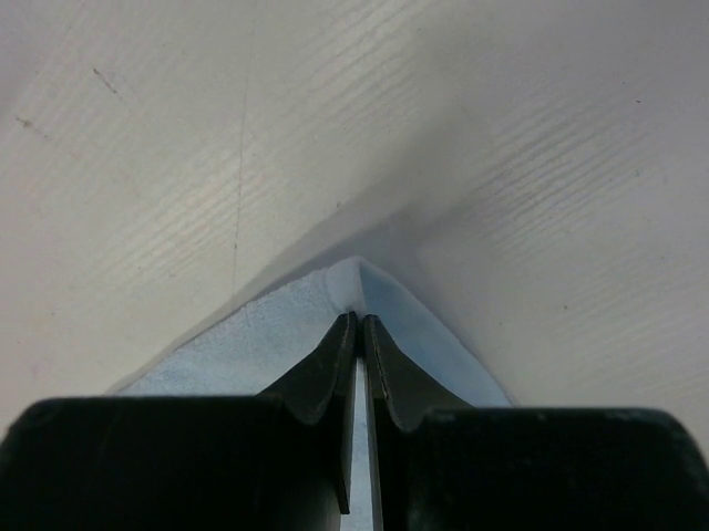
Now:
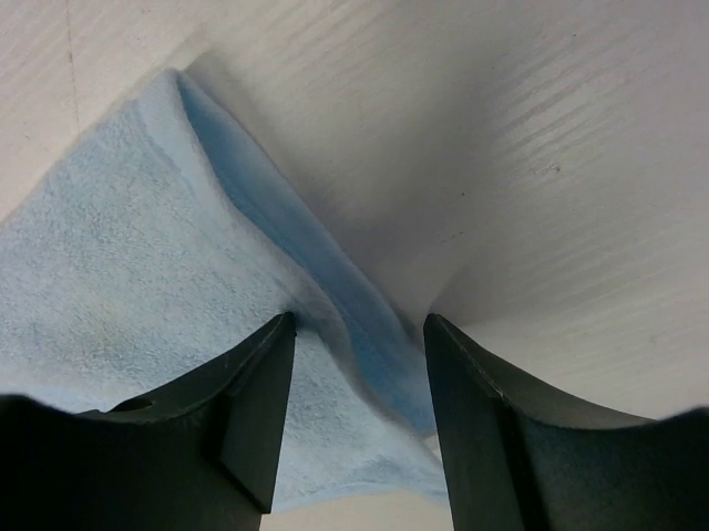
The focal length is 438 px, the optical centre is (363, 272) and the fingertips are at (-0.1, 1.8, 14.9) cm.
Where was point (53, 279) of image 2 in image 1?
[240, 370]
